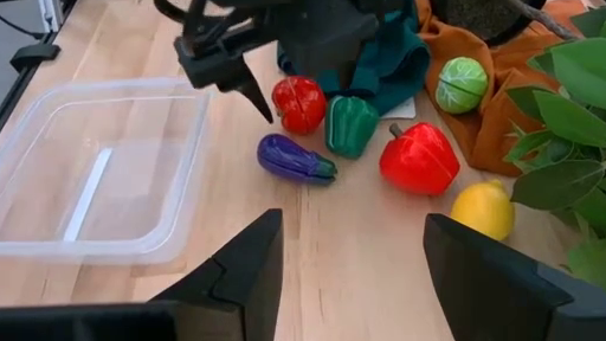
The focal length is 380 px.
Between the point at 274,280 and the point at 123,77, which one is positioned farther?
the point at 123,77

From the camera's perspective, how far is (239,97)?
429mm

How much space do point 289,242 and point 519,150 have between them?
18.2cm

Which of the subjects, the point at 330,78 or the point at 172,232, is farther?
the point at 330,78

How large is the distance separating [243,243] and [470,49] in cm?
36.4

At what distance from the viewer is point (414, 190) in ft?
1.028

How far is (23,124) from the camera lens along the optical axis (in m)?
0.341

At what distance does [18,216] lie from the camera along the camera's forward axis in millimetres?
351

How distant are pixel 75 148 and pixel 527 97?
1.319 feet

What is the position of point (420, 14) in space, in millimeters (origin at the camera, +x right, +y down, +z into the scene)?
(133, -176, 427)

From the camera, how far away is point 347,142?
342 millimetres

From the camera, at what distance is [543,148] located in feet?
0.690

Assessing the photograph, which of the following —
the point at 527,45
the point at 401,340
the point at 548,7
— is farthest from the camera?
the point at 548,7

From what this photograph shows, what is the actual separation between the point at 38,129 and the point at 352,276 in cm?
30.6

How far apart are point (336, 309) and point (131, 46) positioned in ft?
1.421

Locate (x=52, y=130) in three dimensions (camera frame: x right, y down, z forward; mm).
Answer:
(-235, -37, 367)

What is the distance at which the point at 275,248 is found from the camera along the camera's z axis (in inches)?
3.32

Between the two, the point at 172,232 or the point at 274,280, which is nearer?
the point at 274,280

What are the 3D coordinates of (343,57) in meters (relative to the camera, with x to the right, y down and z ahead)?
(0.028, -0.077, 0.261)

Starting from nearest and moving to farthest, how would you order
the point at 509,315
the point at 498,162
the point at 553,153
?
the point at 509,315 → the point at 553,153 → the point at 498,162

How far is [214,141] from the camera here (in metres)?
0.395

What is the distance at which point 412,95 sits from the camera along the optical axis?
385mm

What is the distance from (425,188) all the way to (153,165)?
0.259 meters
